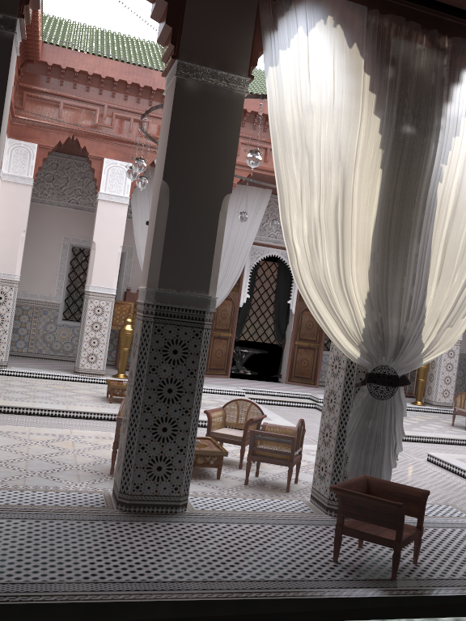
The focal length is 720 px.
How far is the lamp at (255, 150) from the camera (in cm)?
344.5
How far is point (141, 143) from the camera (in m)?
3.98
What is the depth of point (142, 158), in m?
4.58
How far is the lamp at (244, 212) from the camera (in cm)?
571.9
